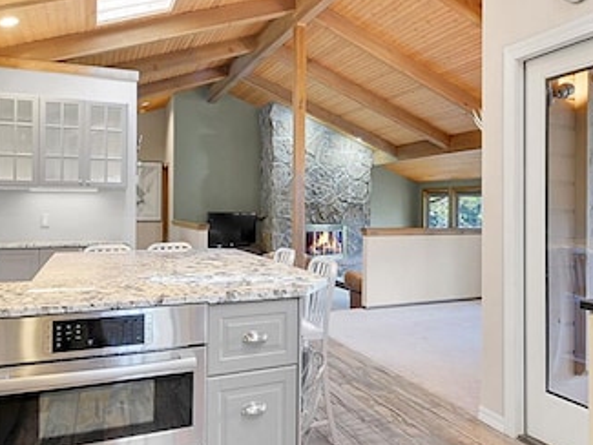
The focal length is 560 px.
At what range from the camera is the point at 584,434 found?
8.60ft

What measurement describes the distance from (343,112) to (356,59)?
2586 mm

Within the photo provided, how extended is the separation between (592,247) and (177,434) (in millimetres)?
2152

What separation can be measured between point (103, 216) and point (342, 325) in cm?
282

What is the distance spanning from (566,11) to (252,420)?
7.83 ft

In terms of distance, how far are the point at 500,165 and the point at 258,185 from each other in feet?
33.0

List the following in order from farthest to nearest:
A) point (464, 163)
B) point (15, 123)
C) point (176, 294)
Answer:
point (464, 163) → point (15, 123) → point (176, 294)

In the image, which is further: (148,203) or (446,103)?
(148,203)

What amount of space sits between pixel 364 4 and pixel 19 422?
6.49m

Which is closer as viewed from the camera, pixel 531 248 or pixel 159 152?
pixel 531 248

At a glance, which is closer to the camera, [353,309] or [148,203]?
[353,309]

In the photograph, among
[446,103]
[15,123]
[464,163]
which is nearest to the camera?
[15,123]

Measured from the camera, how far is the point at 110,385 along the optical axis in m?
2.02

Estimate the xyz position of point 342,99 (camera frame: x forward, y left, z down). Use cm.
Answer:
(1096, -94, -245)

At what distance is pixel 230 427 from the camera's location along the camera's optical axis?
2.16 metres

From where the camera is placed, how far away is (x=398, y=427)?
3.22 meters

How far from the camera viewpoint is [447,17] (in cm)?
660

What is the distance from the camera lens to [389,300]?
23.6 feet

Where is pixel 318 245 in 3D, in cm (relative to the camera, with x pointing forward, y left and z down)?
(1202, -52, 48)

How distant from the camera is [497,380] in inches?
123

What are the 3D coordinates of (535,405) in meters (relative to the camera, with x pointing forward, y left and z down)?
(2.93, -1.29, 0.99)

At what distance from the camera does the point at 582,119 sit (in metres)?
2.74

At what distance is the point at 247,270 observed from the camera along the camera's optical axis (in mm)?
2648
